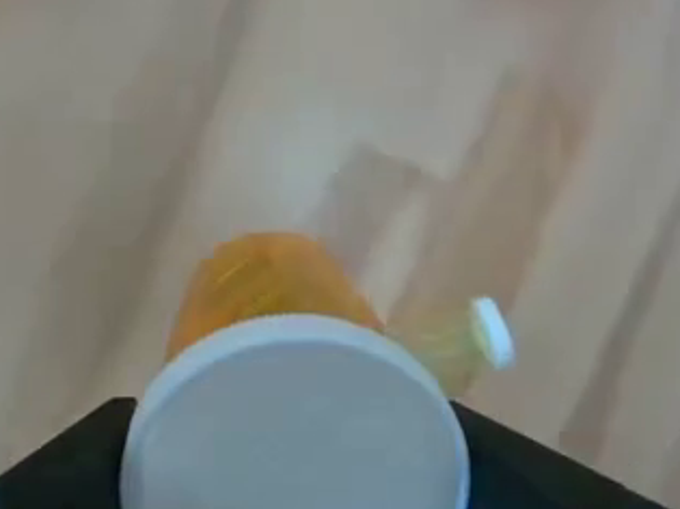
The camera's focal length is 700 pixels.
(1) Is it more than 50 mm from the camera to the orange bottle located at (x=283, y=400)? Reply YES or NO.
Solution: YES
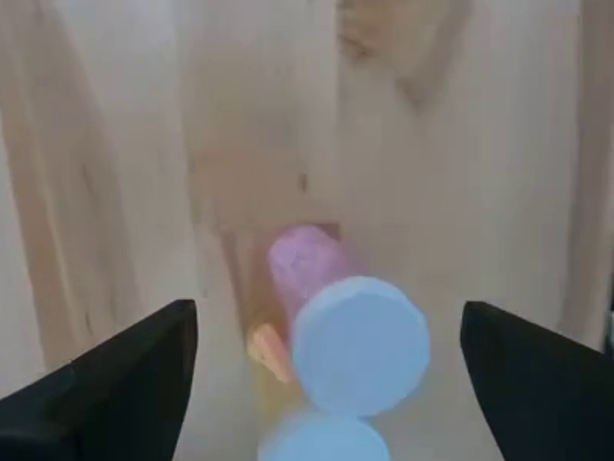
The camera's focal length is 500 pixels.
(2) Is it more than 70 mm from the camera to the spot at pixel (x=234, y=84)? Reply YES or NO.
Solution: YES
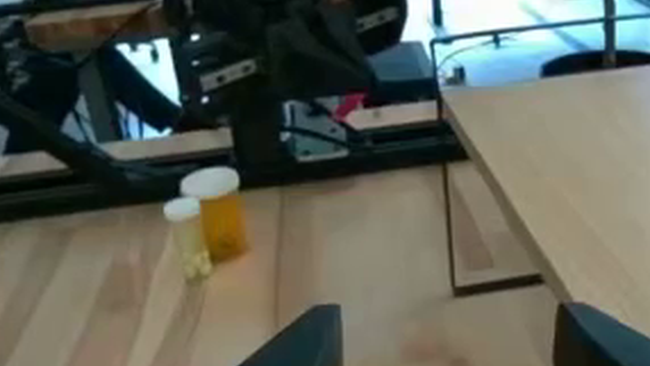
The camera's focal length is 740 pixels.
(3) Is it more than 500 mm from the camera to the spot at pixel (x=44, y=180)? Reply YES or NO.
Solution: YES
